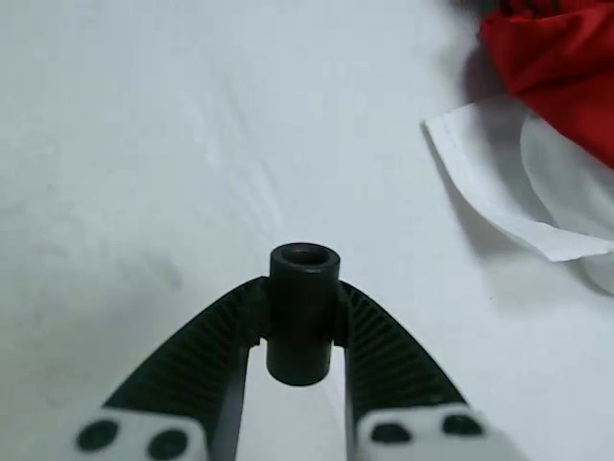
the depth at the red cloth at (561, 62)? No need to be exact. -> 214 mm
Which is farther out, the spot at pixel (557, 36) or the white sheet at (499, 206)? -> the white sheet at (499, 206)
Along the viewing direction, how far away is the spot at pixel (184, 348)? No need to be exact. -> 102 mm
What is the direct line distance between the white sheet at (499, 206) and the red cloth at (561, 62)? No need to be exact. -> 79 mm
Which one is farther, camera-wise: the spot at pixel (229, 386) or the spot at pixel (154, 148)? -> the spot at pixel (154, 148)
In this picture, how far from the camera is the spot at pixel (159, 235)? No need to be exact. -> 245 mm
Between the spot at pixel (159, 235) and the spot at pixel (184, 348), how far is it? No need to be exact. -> 156 mm
